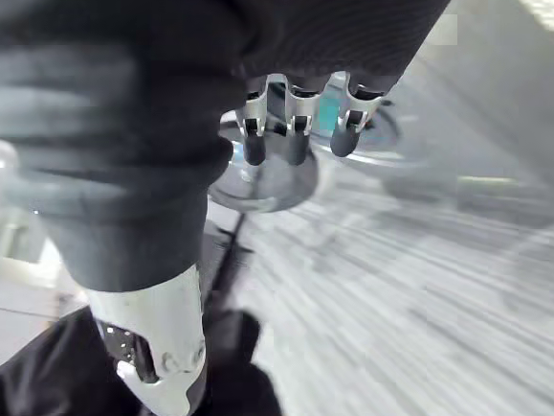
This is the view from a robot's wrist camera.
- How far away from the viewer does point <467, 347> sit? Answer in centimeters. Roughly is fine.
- That's 63 centimeters.
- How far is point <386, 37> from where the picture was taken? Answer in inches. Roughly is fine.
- Roughly 3 inches.
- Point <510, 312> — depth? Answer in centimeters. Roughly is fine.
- It's about 58 centimeters away.
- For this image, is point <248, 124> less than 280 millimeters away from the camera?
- yep
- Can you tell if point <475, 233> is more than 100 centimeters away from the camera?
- nope
